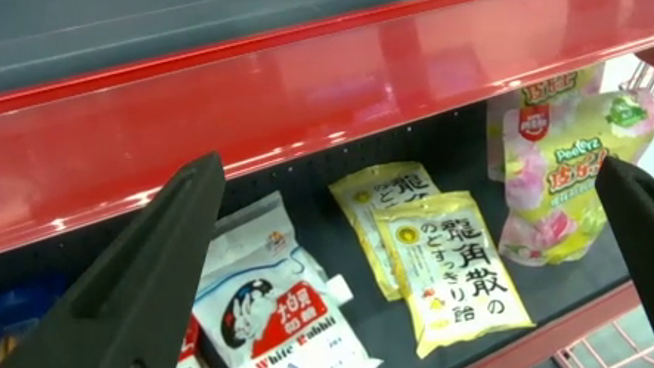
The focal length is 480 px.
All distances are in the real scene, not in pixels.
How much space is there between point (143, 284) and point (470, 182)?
594 millimetres

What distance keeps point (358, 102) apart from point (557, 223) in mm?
433

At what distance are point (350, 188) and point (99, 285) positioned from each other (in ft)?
1.81

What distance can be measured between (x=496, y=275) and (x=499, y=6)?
42.1 centimetres

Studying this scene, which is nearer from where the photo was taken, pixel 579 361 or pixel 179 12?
pixel 179 12

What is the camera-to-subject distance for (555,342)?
0.53 m

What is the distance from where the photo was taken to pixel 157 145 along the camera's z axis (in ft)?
0.50

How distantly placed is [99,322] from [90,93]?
0.08 metres

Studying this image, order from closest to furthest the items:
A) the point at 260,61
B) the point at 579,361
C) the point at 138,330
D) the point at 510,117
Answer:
the point at 138,330 < the point at 260,61 < the point at 510,117 < the point at 579,361

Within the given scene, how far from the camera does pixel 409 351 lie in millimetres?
503

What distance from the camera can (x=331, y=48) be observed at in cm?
15.9

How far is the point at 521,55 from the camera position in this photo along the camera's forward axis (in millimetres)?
180

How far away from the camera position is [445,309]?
506 millimetres

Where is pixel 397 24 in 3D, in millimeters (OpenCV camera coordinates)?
(24, -54, 163)

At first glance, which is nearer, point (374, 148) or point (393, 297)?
point (393, 297)

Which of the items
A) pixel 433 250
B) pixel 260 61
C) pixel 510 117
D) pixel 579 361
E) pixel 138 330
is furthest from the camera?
pixel 579 361

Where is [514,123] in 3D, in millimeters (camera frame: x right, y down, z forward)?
(186, -60, 467)

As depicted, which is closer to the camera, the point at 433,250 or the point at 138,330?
the point at 138,330

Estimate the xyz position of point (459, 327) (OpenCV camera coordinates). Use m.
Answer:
(0.140, 0.151, 0.498)

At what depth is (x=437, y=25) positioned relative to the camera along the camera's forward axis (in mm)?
167

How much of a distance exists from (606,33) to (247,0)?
144 mm

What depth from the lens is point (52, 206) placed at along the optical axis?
5.86 inches

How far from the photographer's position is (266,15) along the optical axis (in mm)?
156
